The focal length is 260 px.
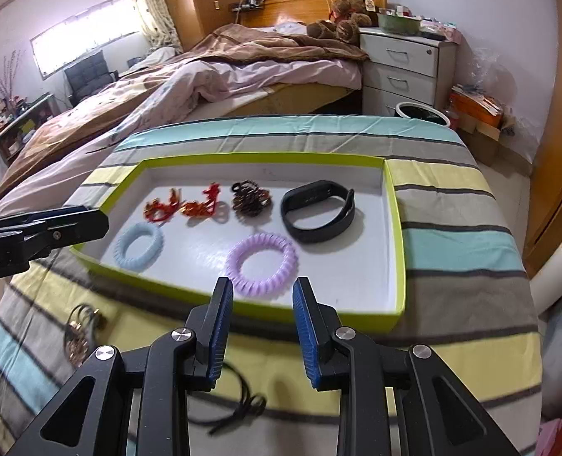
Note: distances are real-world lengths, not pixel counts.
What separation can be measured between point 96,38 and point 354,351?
320.2cm

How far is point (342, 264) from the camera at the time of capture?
0.187m

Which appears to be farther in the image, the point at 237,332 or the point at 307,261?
the point at 307,261

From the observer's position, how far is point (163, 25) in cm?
186.7

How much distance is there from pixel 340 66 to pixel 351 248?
41.36 inches

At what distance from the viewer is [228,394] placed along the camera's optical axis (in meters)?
0.133

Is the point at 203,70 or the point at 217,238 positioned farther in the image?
the point at 203,70

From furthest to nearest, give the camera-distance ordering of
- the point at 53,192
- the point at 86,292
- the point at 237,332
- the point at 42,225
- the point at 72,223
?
the point at 53,192, the point at 86,292, the point at 237,332, the point at 72,223, the point at 42,225

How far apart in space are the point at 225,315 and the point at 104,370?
51 mm

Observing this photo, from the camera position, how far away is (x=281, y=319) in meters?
0.156

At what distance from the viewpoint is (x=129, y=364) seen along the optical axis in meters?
0.064

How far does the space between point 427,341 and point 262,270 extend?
13.0 centimetres

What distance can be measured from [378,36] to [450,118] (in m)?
0.512

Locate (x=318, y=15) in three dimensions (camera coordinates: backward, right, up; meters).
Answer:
(-1.327, 0.302, 1.479)

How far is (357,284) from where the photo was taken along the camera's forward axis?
0.573 feet

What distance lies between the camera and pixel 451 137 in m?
0.292

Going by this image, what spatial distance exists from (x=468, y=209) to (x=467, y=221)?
0.059ft

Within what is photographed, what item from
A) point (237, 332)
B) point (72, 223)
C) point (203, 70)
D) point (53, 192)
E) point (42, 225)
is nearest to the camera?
point (42, 225)

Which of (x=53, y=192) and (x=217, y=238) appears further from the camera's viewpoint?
(x=53, y=192)

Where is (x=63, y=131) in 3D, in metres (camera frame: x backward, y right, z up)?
(-0.727, -0.898, 0.401)

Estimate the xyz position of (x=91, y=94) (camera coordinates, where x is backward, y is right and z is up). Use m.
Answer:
(-1.688, -1.777, 1.269)

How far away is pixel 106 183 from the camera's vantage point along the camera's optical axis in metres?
0.316

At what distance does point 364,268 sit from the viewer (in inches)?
7.17
